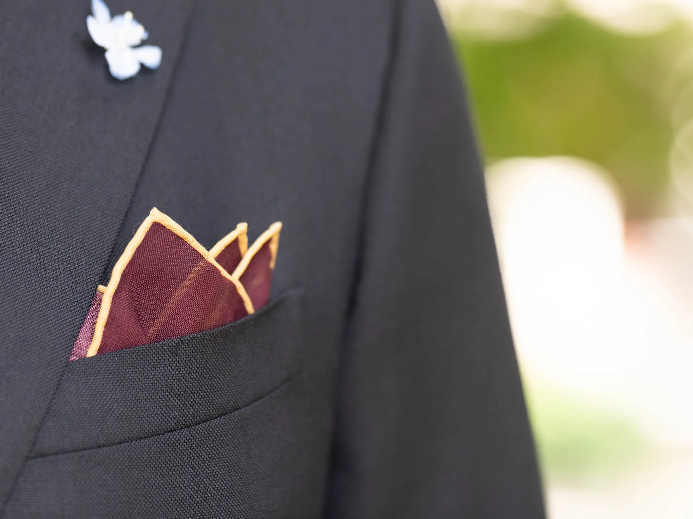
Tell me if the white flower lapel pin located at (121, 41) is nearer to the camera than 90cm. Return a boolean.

True

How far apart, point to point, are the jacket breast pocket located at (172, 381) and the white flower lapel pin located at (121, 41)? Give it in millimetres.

134mm.

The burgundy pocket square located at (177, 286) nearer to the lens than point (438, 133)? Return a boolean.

True

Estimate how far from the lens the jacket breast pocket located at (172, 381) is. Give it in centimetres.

47.9cm.

